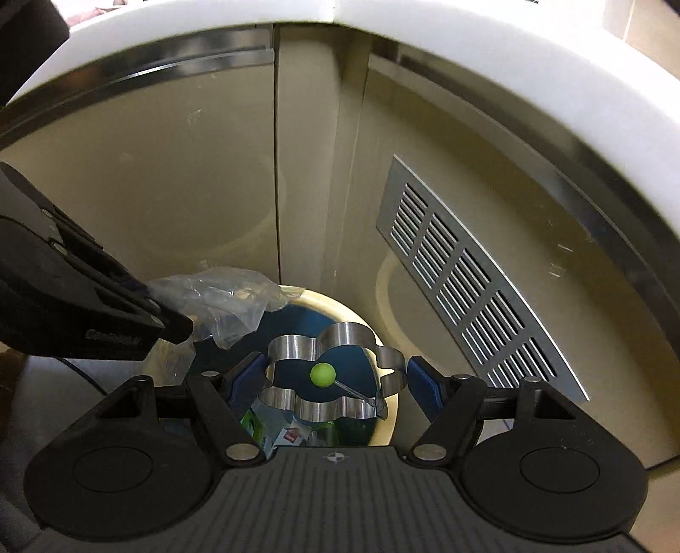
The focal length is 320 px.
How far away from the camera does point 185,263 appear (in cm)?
38.1

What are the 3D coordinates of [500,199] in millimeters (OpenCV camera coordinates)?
(97, -51, 167)

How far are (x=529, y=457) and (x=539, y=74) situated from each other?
14.2 centimetres

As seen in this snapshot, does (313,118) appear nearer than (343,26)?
No

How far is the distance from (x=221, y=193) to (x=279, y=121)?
4.08 inches

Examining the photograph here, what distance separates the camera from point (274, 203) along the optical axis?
1.232 ft

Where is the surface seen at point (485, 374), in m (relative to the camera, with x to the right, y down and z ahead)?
(0.114, 0.069, 0.219)

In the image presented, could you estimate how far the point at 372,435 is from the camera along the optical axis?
0.295m

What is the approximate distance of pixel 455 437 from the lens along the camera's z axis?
6.3 centimetres

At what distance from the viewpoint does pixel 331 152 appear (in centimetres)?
35.2

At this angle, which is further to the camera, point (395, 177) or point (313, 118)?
point (313, 118)

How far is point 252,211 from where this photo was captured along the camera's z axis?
37.0cm

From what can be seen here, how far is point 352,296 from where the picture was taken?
431 millimetres

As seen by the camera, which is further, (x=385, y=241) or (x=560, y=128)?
(x=385, y=241)

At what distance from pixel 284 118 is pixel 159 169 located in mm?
138

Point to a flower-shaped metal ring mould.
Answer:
[327,374]

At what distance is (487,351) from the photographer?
0.694 feet

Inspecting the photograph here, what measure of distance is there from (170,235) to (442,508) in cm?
37.5
